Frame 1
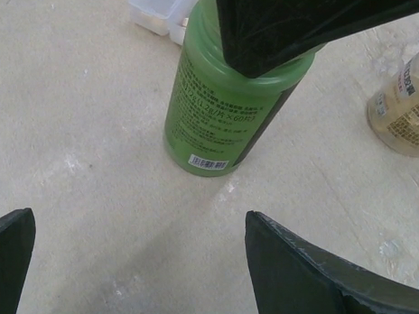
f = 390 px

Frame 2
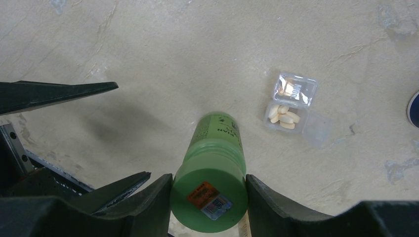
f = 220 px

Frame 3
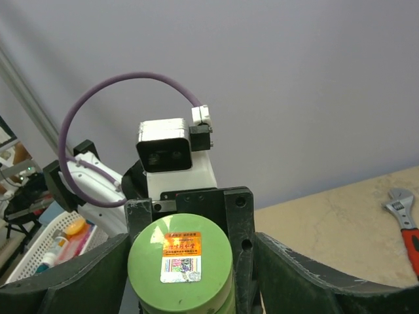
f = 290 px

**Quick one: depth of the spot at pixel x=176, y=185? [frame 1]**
Around 8.3 in.

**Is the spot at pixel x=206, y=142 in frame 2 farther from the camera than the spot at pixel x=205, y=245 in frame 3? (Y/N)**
Y.

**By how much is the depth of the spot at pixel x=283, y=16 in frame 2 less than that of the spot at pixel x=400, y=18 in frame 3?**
14.3 in.

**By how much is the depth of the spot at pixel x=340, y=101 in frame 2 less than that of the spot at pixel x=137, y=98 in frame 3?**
17.2 in.

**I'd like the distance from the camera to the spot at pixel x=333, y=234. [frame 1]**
Around 8.6 in.

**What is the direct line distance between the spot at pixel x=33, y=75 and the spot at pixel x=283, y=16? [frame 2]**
Around 11.1 in.

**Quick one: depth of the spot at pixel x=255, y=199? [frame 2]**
Around 4.1 in.

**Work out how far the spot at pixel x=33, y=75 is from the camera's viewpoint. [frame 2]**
Around 9.5 in.

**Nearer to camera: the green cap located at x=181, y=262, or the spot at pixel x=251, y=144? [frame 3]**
The green cap located at x=181, y=262.

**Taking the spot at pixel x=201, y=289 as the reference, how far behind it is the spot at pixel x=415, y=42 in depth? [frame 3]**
Around 18.9 in.

